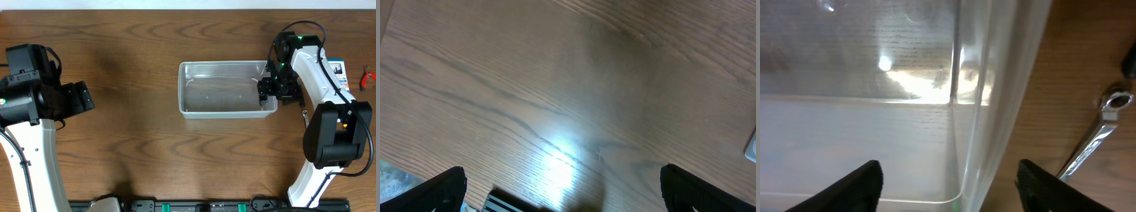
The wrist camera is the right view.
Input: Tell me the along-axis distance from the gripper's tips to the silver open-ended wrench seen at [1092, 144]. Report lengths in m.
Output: 0.077 meters.
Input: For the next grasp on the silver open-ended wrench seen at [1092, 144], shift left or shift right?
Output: Right.
